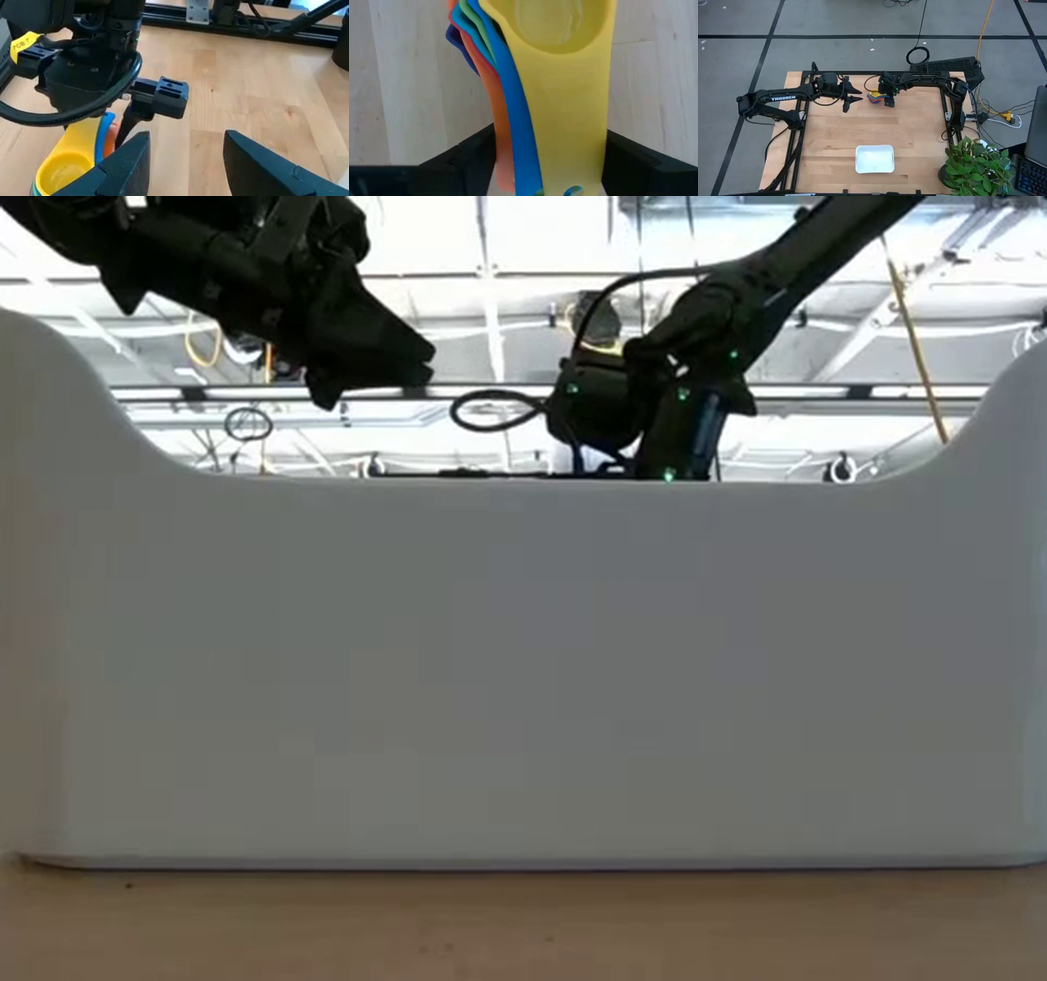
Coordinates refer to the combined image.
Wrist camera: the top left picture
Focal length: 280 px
Can you tell how far the yellow cup at (x=65, y=172) is from the camera?

About 27.7 cm

What depth would a depth sensor at the camera report for the spot at pixel (x=60, y=181)?

About 27.3 cm

What is the Euclidean distance between the yellow cup at (x=65, y=172) and the spot at pixel (x=323, y=44)?

About 58.4 cm

Given the spot at pixel (x=280, y=139) and the spot at pixel (x=288, y=66), return the one closer to the camera.

The spot at pixel (x=280, y=139)

In this image, is the spot at pixel (x=66, y=44) over 34 cm away from the camera? (Y/N)

N

Of the spot at pixel (x=323, y=44) and the spot at pixel (x=60, y=58), which lies nearer to the camera?

The spot at pixel (x=60, y=58)

